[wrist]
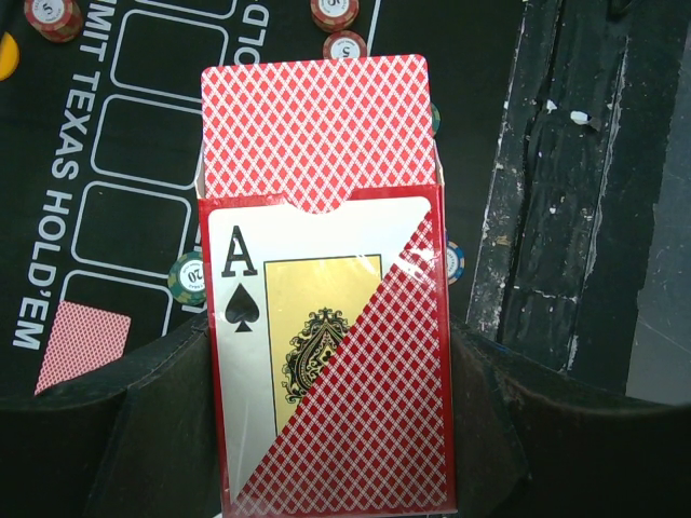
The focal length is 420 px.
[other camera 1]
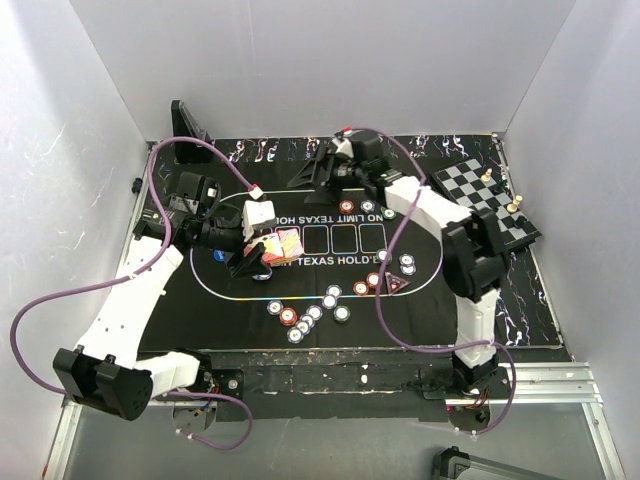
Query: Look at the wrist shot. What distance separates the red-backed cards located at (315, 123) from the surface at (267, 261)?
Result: 1.6 inches
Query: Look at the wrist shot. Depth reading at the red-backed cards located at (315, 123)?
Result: 4.5 inches
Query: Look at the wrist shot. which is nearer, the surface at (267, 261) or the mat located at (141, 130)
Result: the surface at (267, 261)
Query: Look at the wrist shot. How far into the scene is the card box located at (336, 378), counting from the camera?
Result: 4.3 inches
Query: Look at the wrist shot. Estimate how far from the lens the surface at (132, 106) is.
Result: 14.5 inches
